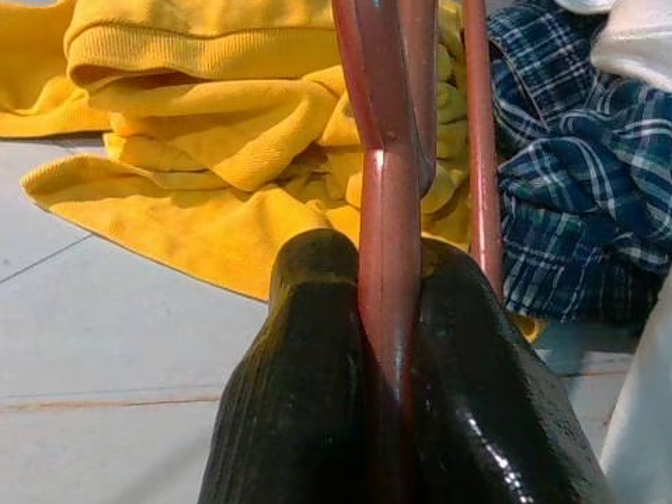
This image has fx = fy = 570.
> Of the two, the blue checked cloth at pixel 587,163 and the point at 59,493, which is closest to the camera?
The point at 59,493.
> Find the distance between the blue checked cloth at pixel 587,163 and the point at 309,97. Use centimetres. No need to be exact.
11 centimetres.
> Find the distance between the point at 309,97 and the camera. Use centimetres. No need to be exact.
22 centimetres.
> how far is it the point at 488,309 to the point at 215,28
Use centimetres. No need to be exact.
20 centimetres.
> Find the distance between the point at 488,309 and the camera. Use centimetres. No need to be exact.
7 centimetres.
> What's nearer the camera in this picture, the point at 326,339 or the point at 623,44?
The point at 326,339.
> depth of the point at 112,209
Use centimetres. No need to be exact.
22 centimetres.
